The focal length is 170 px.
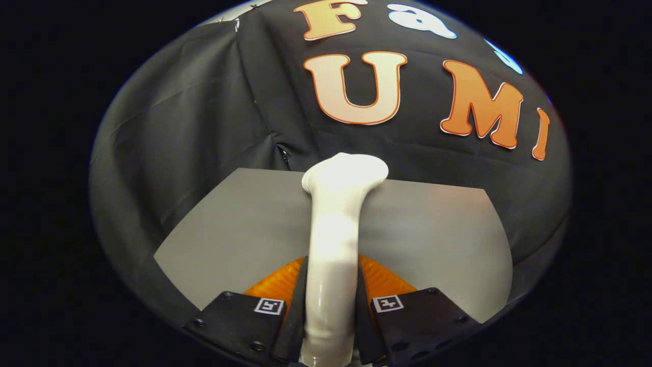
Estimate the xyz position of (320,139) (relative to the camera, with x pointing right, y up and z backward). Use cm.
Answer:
(-4.1, 24.7, -67.6)

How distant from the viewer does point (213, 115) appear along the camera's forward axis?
417mm

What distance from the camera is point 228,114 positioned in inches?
18.53

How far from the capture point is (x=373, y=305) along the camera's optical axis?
0.203 ft

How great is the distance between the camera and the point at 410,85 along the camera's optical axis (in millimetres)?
371

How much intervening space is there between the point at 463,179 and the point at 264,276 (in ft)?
2.349

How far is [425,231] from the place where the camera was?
0.537 feet

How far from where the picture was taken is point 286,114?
0.603 m

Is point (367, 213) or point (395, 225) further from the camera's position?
point (367, 213)

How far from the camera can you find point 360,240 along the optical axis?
0.170 meters

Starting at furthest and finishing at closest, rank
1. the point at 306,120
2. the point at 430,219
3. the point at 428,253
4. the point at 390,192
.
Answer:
the point at 306,120, the point at 390,192, the point at 430,219, the point at 428,253

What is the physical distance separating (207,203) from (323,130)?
1.743ft

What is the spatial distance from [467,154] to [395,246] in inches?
21.83

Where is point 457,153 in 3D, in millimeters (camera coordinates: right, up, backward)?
(456, 152, -455)

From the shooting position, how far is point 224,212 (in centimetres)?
23.1

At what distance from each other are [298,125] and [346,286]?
0.685m

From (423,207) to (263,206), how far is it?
0.740ft

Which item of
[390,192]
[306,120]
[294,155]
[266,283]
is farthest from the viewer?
[294,155]

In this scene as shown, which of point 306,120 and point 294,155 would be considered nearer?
point 306,120

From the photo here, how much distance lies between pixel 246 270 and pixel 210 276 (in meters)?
0.057

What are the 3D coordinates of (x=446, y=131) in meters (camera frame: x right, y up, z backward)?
(0.388, 0.226, -0.425)

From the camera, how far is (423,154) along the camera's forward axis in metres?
0.527

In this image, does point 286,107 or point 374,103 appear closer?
point 374,103
